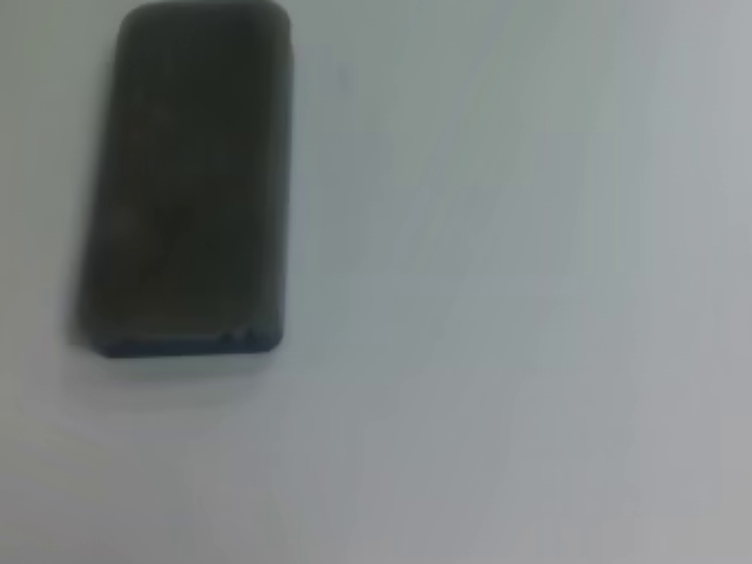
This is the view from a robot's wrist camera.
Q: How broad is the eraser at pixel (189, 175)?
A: about 50 millimeters
